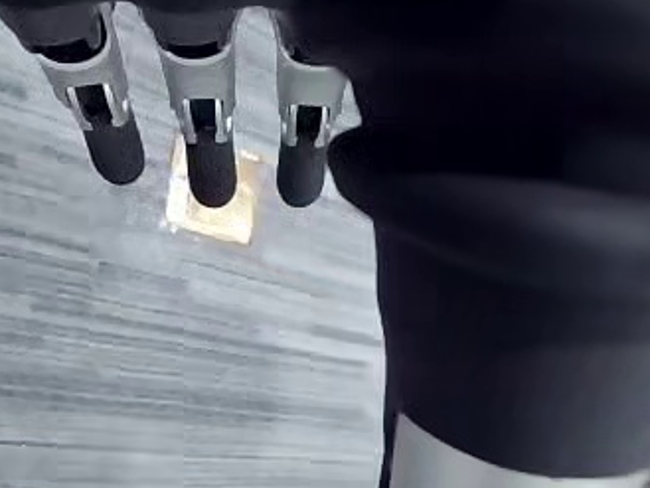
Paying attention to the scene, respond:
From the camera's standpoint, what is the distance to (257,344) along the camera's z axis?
0.57 metres

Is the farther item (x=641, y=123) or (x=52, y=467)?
(x=52, y=467)

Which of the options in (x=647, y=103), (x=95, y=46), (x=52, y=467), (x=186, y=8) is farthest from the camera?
(x=52, y=467)

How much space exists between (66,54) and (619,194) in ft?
0.39

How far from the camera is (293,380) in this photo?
0.59 metres

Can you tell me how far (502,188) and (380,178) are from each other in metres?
0.01

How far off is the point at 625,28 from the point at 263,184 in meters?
0.56

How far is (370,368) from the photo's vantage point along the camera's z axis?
25.44 inches

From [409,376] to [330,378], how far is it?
0.56m

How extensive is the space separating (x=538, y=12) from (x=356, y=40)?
0.02 meters

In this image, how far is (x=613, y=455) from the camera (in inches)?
2.52

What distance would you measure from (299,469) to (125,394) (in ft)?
0.62

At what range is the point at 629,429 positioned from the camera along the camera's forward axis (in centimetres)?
6.2

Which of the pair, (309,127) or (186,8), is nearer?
(186,8)

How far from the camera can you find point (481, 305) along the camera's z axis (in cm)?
5.9

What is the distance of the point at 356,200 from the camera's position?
0.07 meters

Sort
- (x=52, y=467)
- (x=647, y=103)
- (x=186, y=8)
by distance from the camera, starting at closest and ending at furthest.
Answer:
(x=647, y=103) → (x=186, y=8) → (x=52, y=467)

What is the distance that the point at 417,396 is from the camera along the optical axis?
0.226ft

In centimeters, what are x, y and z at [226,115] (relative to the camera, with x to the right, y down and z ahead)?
(-2.8, -3.7, 17.4)

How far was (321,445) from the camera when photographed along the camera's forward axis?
1.965 feet

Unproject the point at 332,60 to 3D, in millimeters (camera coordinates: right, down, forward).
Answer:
(1, -21, 71)

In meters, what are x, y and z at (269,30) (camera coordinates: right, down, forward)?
(-0.056, -0.213, 0.613)

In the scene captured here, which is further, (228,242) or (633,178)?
(228,242)
